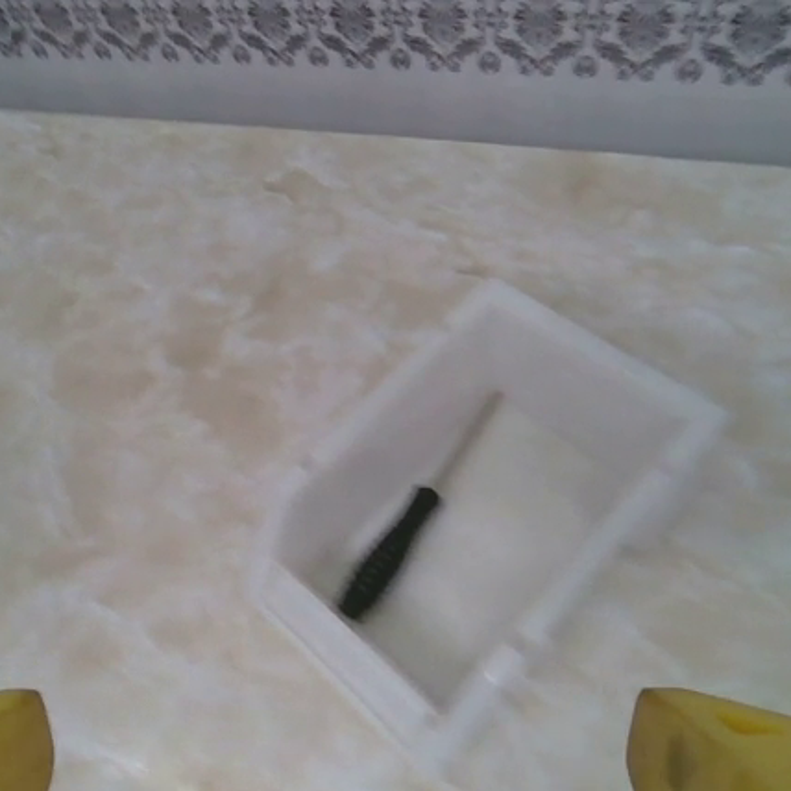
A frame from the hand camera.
Q: remaining end effector advance to the white bin at (586, 379) (cm)? Digits only.
A: 23.6
Q: side-to-side offset of the white bin at (586, 379) from fingertips
(Unit: cm) Digits only. Count right as positive.
A: 11.2
Q: What is the remaining forward travel for the fingers to reach the black-handled screwdriver at (387, 557) (cm)? Digits only.
A: 22.1
